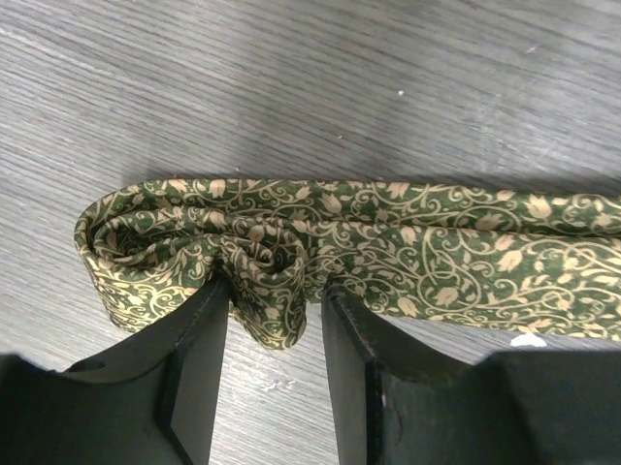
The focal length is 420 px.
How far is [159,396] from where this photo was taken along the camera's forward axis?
6.3 cm

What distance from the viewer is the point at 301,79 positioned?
0.122 m

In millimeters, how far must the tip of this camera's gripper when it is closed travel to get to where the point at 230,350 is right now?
49

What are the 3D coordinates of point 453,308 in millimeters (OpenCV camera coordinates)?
(44, 24, 132)

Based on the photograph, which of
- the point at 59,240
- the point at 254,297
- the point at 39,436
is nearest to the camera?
the point at 39,436

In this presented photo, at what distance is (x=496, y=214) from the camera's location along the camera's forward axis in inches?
4.84

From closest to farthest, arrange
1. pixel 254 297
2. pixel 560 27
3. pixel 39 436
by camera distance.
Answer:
pixel 39 436, pixel 560 27, pixel 254 297

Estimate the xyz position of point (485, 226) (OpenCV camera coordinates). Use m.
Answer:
(0.051, -0.002, 0.126)

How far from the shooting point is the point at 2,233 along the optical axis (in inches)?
6.74

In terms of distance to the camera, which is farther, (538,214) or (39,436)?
(538,214)

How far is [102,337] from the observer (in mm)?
190

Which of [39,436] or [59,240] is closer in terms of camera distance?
[39,436]

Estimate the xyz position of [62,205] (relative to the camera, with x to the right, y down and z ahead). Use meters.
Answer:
(-0.098, -0.011, 0.158)

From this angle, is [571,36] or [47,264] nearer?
[571,36]

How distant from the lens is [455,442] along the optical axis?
45mm

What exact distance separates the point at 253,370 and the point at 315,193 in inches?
3.67

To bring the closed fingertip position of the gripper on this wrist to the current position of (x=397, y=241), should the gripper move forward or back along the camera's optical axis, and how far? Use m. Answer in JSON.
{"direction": "back", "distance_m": 0.021}

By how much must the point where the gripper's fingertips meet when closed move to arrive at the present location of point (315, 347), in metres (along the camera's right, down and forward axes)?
(0.016, 0.027, 0.021)

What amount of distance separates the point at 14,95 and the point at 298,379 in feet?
0.505

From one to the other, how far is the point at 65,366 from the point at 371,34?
21.0 centimetres

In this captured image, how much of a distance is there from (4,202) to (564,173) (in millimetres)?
201

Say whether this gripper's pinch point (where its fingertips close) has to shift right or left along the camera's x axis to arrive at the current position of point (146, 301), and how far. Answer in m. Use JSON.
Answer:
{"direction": "left", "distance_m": 0.041}

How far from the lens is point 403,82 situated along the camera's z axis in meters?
0.118

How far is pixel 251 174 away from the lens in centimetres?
13.8

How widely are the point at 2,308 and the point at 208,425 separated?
0.154 meters

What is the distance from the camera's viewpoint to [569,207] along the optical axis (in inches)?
4.63
